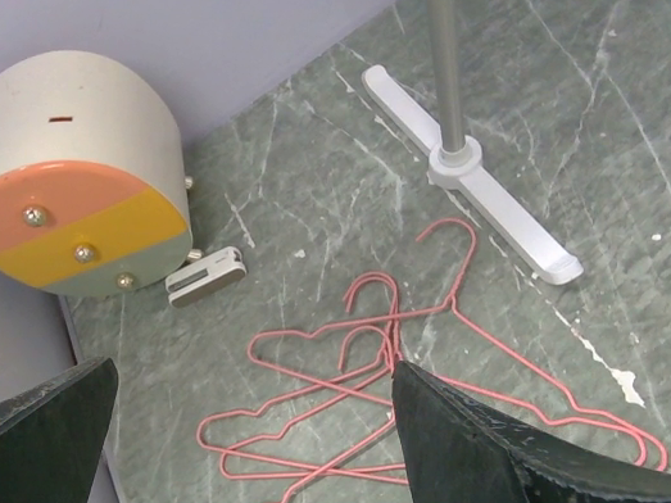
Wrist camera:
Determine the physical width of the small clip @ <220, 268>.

1.8 inches

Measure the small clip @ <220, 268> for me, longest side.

4.1 inches

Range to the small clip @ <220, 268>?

24.4 inches

